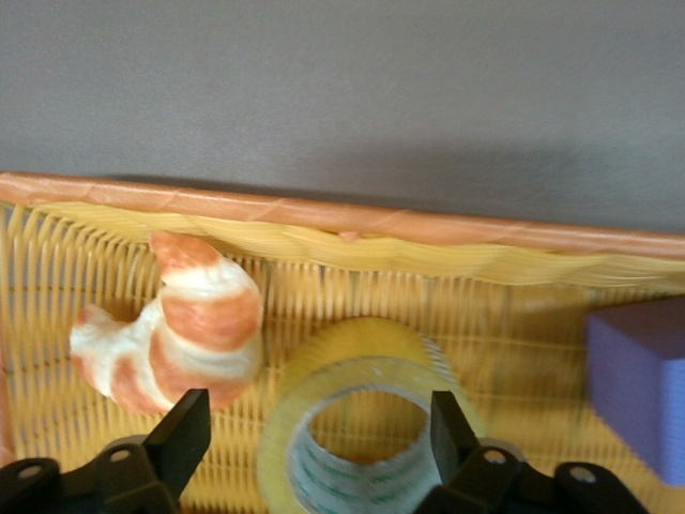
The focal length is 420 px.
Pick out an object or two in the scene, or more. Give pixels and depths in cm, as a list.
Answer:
- tape (353, 359): 18.6 cm
- croissant (177, 333): 18.7 cm

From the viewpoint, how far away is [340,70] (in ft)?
0.68

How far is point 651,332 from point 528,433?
0.308 feet

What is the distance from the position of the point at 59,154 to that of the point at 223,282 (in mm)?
121

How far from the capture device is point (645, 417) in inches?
7.23

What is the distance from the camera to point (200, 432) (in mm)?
144

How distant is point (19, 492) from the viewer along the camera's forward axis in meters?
0.09

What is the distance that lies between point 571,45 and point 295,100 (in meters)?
0.14

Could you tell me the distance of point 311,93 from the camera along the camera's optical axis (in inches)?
8.31

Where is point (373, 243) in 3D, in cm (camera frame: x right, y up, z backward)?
(1.2, 0.8, -17.8)

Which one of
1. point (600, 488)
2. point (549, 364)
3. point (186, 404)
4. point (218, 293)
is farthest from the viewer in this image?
point (549, 364)

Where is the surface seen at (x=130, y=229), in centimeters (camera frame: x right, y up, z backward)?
(-10.4, 1.5, -19.9)

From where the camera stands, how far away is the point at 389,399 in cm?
24.5

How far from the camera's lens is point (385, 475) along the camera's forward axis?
0.24 metres

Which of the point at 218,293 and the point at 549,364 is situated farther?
the point at 549,364

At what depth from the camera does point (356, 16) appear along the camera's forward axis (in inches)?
8.00

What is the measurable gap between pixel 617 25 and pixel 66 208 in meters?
0.27

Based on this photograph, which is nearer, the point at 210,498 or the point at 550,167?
the point at 550,167
